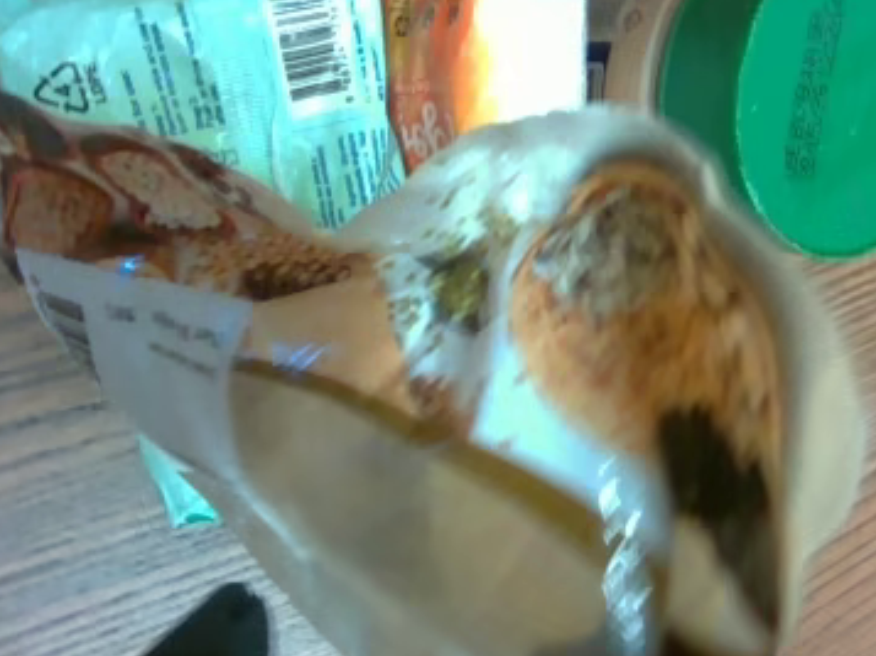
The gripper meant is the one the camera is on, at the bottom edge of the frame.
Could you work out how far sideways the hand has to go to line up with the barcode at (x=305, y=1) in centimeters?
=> Close to 3.5cm to the left.
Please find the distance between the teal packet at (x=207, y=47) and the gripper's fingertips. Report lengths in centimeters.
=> That's about 11.5cm.
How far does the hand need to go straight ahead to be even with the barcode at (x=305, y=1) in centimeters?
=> 9.6cm forward.
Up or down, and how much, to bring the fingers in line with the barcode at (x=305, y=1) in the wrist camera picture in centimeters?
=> Target offset 6.7cm up.
